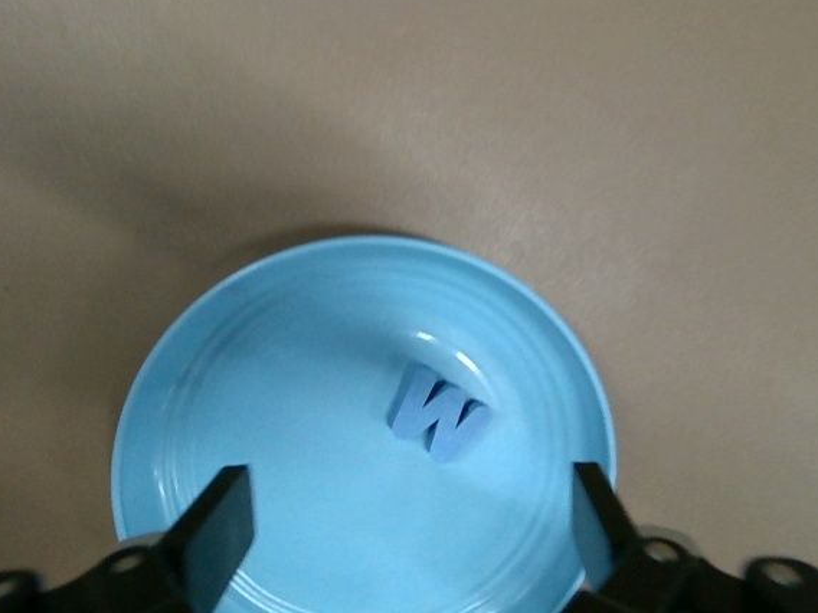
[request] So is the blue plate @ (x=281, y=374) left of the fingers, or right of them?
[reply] left
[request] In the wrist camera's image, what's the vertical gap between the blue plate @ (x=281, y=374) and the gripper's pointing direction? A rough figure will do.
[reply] 1 cm up
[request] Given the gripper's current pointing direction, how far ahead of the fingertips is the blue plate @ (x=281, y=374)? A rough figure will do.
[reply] 7 cm
